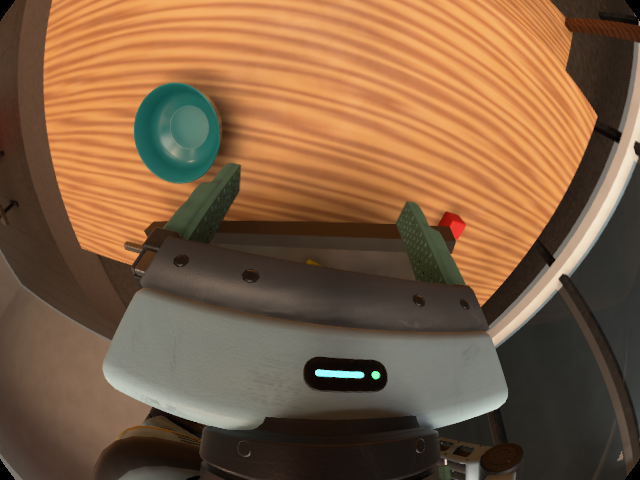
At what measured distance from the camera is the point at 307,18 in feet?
0.667

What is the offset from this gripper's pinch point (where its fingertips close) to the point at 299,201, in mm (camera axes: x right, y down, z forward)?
(-36, -33, 227)

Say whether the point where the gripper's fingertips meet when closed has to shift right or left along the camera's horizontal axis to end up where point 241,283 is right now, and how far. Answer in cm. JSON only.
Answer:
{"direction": "left", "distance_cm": 2.3}

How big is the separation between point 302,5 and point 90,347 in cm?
582.6

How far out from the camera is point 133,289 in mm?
1824

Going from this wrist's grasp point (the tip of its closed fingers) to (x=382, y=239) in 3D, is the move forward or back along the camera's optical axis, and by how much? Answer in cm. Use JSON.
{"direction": "forward", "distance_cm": 9.1}

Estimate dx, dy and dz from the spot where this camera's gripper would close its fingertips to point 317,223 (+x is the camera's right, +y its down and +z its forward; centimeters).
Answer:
(-0.6, 1.1, 12.4)

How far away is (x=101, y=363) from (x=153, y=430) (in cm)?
534.3

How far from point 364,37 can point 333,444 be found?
1.171ft

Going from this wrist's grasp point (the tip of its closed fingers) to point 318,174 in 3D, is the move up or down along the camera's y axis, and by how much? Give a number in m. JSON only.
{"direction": "up", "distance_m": 0.070}

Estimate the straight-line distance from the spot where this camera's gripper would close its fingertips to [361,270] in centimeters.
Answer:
17.6

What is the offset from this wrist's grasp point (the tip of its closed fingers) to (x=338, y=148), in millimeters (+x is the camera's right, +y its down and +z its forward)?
(24, -103, 172)

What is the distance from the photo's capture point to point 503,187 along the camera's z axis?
34.6 centimetres

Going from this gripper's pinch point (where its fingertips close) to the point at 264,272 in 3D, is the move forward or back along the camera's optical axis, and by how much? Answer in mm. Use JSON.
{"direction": "back", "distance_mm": 88}

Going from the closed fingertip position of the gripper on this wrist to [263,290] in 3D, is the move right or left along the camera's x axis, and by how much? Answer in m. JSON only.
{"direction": "left", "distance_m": 0.017}

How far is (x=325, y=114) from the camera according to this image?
0.952ft

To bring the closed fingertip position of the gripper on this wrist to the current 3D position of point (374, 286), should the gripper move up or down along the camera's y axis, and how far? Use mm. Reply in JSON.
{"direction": "down", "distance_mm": 44}

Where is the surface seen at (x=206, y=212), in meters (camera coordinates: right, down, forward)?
(-0.050, -0.012, 0.095)

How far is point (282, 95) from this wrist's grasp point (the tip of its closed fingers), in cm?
21.3

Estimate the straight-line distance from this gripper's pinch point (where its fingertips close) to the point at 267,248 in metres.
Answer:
0.180
